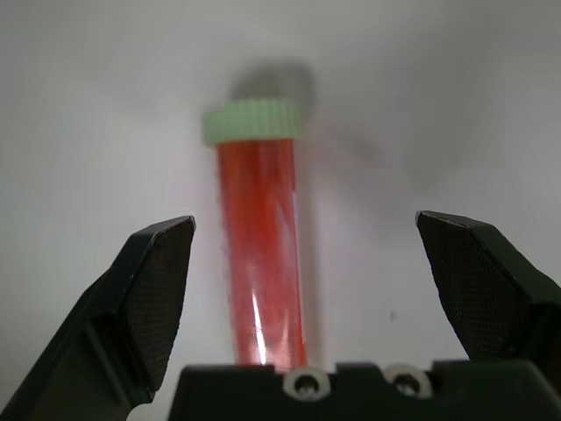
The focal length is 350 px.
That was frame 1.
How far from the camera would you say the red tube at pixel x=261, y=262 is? That's 12 cm.
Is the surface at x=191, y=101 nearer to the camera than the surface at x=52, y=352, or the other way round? The surface at x=52, y=352 is closer to the camera.
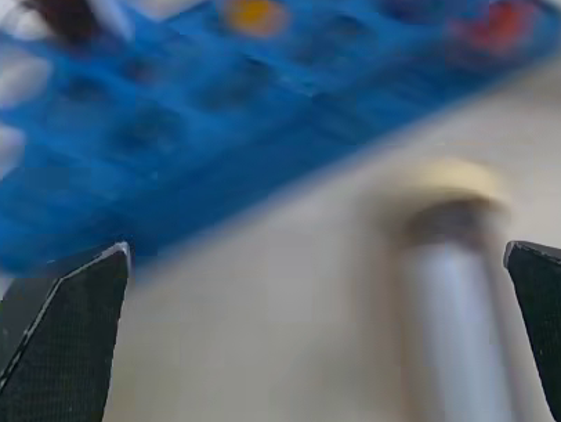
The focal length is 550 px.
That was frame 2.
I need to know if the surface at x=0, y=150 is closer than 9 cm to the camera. no
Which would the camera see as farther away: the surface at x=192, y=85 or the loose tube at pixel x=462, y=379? Probably the surface at x=192, y=85.
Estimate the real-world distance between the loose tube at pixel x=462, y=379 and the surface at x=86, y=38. I'd say 18 cm.
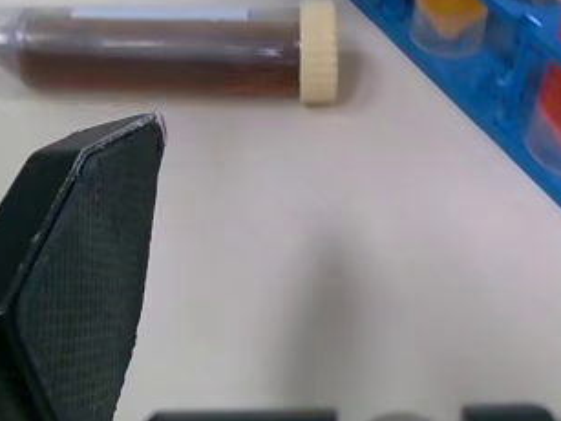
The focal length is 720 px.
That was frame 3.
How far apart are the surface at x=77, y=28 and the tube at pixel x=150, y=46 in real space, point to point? I'd say 2 cm.
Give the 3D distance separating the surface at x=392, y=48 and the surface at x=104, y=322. Straight line: 20 cm.
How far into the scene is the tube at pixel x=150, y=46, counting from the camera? I'd estimate 22 cm.
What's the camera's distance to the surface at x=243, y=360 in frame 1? Approximately 12 cm.
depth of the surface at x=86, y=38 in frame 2 Somewhere near 21 cm.
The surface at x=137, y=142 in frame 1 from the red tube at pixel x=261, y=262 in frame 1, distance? Straight line: 7 cm.
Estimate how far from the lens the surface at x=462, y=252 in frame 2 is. About 16 cm from the camera.
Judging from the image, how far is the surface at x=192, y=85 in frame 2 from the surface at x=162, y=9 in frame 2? Around 5 cm, point to point.
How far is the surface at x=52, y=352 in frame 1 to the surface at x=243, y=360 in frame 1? The distance is about 7 cm.
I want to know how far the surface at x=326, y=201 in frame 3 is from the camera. Somewhere near 21 cm.
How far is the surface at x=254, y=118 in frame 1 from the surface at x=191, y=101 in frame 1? 4 cm or so.
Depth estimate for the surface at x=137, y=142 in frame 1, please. The camera is 14 cm from the surface at x=137, y=142 in frame 1.
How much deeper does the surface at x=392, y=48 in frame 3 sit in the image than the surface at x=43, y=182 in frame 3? Around 19 cm, I think.
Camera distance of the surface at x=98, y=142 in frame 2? The depth is 19 cm.
